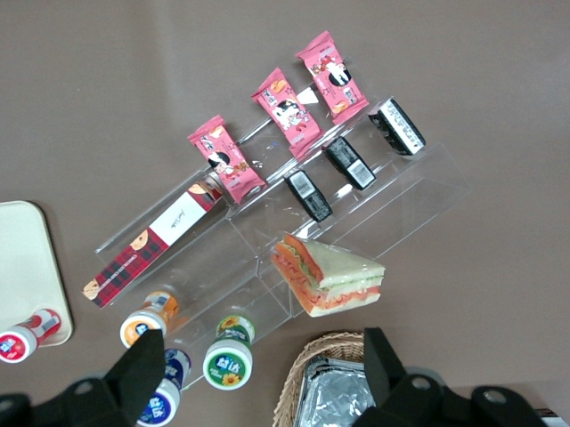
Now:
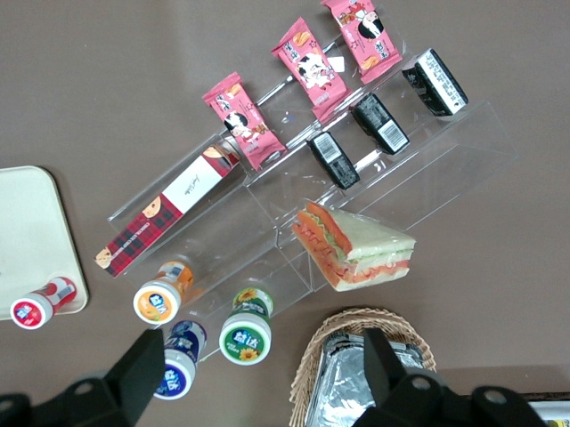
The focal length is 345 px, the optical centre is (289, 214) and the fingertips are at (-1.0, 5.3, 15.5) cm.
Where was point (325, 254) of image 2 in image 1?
[300, 283]
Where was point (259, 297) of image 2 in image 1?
[241, 324]
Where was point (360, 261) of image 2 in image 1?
[331, 288]
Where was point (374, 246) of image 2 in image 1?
[344, 275]
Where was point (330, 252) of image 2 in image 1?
[305, 280]
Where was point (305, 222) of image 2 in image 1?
[282, 253]
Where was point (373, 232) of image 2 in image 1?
[344, 261]
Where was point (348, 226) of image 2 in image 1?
[321, 256]
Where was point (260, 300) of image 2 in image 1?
[242, 327]
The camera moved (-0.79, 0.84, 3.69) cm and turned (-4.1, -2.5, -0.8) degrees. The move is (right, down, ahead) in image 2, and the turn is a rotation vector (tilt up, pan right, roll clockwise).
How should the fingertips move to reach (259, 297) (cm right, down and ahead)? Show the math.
In image 1: (241, 324)
Lens distortion: small
Corrected for the turn = (241, 324) rotated by (4.1, 2.5, 0.8) degrees = (256, 296)
Parallax in x = 256 - 259 = -3 px, too small to triangulate
Estimated depth ≈ 41.7 cm
Right of the camera ≈ -3.6 cm
Down from the camera ≈ 10.2 cm
Offset = (right, down, depth) - fingertips = (-3.6, 10.2, 41.7) - (-1.0, 5.3, 15.5) = (-2.6, 4.9, 26.2) cm
Between the fingers? no
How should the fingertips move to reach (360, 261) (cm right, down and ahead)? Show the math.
In image 1: (331, 288)
Lens distortion: small
Corrected for the turn = (331, 288) rotated by (4.1, 2.5, 0.8) degrees = (345, 264)
Parallax in x = 345 - 360 = -15 px
Pixels from centre = 345 - 289 = 56 px
Depth = (focal length * move right - pixels from centre * move ahead) / parallax = (345 * (-0.79) - 56 * 3.69) / (-15) = (-272.55 - 206.64) / (-15) = -479.19 / (-15) = 31.9 cm
Right of the camera = (x - centre x) * depth / focal length = (360 - 289) * 31.9 / 345 = 6.6 cm
Down from the camera = (y - centre y) * depth / focal length = (261 - 214) * 31.9 / 345 = 4.3 cm
Offset = (right, down, depth) - fingertips = (6.6, 4.3, 31.9) - (-1.0, 5.3, 15.5) = (7.6, -1.0, 16.4) cm
Between the fingers? no
